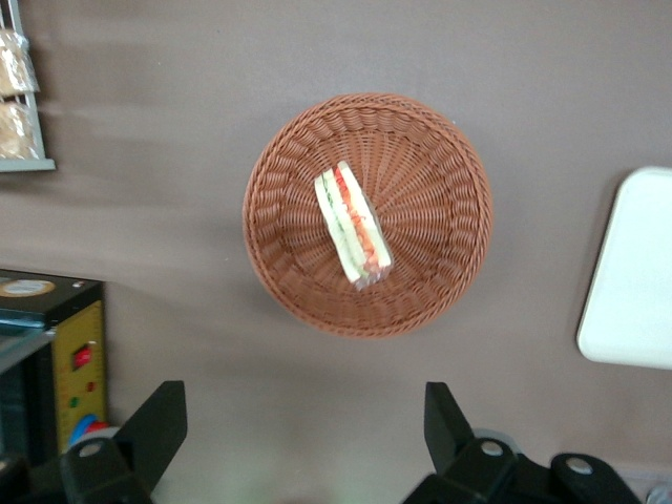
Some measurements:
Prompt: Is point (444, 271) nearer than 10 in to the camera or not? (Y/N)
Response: N

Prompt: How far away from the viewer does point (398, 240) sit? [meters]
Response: 0.527 m or so.

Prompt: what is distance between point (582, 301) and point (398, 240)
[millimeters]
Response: They're about 274 mm apart.

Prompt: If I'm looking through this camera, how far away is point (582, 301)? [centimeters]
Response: I'd say 55.9 cm.

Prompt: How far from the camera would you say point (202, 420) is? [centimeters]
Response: Somewhere near 62.1 cm.

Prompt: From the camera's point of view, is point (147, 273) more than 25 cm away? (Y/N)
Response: Y

